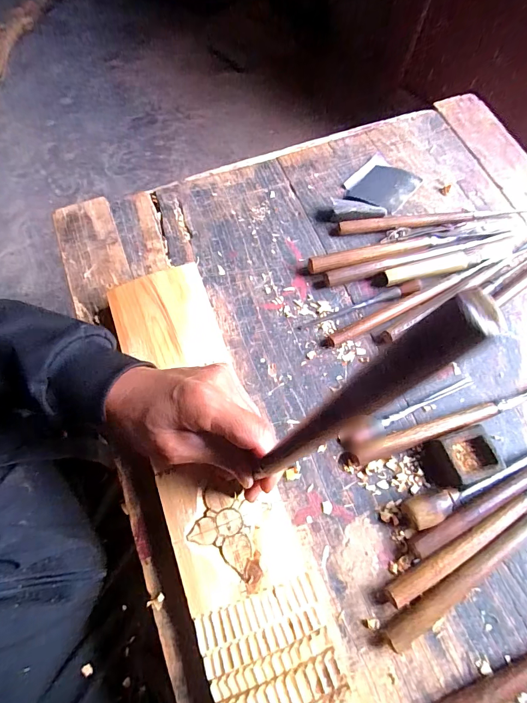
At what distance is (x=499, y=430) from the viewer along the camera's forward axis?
36.4 cm

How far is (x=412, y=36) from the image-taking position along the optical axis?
1.058 m

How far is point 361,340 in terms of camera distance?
39.8 centimetres

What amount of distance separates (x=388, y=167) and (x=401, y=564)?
46.3 cm

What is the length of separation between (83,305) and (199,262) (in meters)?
0.140

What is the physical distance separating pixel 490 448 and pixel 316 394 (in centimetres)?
16.8

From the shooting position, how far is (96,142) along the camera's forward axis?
1146mm

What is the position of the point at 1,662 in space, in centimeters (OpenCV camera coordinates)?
(-21.5, 25.6, 28.7)

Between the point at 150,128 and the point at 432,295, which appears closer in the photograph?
the point at 432,295

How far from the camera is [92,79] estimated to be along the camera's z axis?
1.240 metres

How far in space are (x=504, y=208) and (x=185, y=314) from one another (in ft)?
1.389

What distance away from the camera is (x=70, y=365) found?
0.283 meters

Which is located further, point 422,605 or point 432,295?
point 432,295

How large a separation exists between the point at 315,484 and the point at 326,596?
0.303 ft

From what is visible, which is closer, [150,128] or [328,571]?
[328,571]

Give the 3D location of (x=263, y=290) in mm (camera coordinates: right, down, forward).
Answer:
(-1, -70, 419)

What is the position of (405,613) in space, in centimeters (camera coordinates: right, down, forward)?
(11.8, 22.0, 29.4)

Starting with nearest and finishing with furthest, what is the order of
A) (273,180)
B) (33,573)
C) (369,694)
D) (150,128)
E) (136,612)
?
(369,694) < (33,573) < (136,612) < (273,180) < (150,128)

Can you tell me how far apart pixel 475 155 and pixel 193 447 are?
0.543 metres

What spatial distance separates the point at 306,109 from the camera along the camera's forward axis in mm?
1391

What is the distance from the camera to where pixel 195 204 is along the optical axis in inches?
18.35

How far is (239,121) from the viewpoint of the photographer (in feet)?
3.914

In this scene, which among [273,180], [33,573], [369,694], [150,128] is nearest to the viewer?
[369,694]
